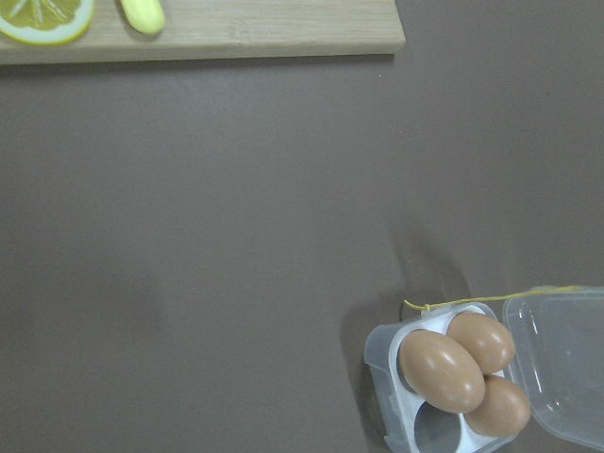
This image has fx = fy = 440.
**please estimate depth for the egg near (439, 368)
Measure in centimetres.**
27.1

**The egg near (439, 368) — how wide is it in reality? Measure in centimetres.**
4.0

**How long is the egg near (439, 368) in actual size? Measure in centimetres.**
5.9

